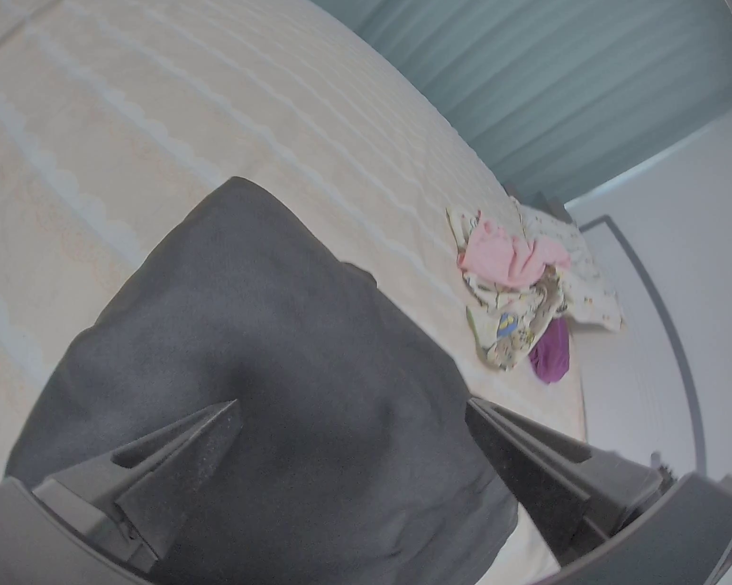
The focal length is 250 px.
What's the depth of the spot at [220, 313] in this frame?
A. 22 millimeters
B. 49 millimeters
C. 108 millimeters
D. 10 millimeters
C
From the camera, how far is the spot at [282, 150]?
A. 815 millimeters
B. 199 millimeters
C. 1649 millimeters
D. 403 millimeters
B
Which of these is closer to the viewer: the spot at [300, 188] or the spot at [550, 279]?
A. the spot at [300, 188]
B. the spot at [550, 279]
A
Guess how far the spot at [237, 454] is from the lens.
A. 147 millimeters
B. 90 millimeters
B
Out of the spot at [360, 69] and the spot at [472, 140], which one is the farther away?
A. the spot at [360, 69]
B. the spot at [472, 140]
B
